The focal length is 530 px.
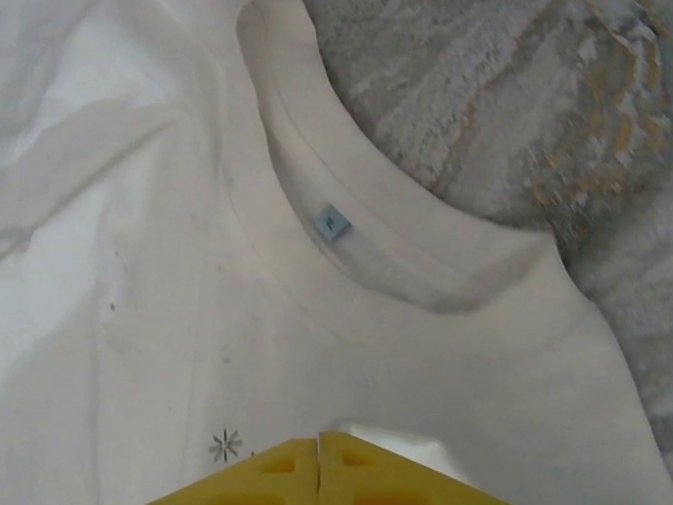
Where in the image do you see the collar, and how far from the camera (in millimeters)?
(338, 222), 245 millimeters

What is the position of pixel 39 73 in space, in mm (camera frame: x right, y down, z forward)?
(-182, -110, 316)

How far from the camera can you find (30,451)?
1.107 ft

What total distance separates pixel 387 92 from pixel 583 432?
16.2cm

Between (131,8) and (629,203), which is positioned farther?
(131,8)

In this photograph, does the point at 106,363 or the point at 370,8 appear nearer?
the point at 370,8

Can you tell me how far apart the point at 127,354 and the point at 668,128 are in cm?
28.2

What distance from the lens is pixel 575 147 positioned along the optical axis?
20.7 cm

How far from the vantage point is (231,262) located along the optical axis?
0.27m

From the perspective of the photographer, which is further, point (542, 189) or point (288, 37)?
point (288, 37)

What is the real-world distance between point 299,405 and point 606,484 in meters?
0.13

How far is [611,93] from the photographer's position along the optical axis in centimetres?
20.1

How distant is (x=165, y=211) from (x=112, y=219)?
0.04 metres

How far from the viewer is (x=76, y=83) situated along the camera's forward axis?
30.5 cm

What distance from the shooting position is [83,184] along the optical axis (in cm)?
30.7

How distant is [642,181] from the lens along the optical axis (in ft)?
0.65

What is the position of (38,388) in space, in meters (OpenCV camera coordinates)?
(-0.194, 0.089, 0.331)

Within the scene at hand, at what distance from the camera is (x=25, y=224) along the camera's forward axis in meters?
0.33
